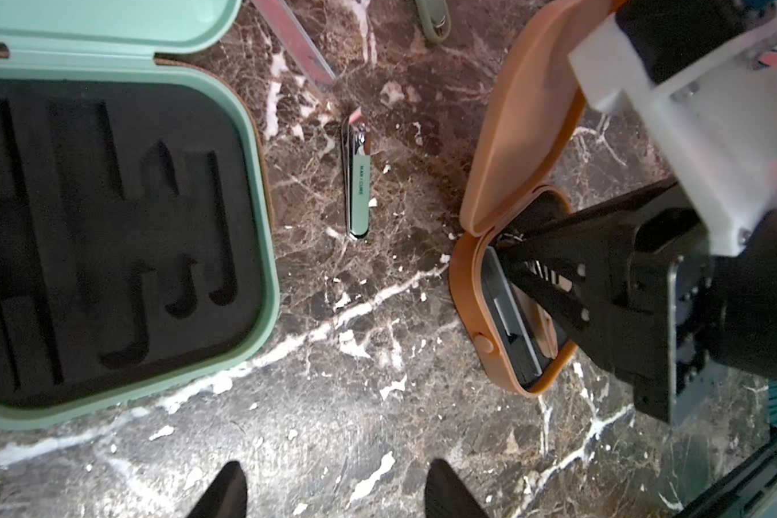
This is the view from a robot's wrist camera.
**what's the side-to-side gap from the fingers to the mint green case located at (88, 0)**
left: 7.8 centimeters

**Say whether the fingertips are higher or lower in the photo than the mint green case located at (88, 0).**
lower

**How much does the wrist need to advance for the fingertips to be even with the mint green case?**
~8.2 centimeters

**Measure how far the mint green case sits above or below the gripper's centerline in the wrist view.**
up: 10.2 centimeters

